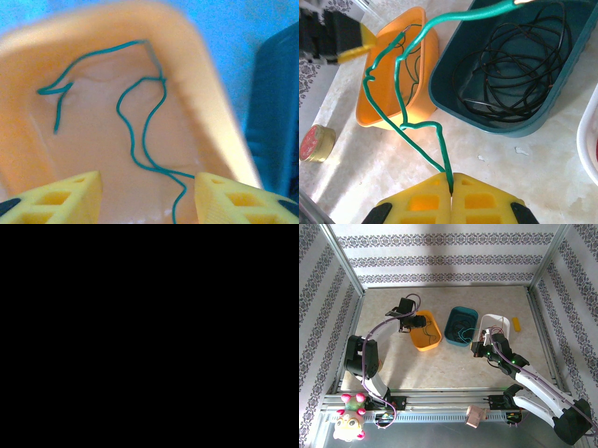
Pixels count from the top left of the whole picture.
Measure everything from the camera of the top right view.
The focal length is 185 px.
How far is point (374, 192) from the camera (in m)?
0.336
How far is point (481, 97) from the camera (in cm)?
28.0
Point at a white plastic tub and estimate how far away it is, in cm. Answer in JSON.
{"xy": [586, 135], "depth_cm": 14.3}
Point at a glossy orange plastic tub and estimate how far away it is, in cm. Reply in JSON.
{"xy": [388, 107], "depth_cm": 39.7}
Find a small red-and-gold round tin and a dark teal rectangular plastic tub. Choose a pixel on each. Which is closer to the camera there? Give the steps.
Small red-and-gold round tin: pixel (315, 142), depth ≈ 45.6 cm
Dark teal rectangular plastic tub: pixel (453, 100), depth ≈ 28.8 cm
Compare the depths: 28.8 < 45.6
Closer: dark teal rectangular plastic tub
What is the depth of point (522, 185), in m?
0.211
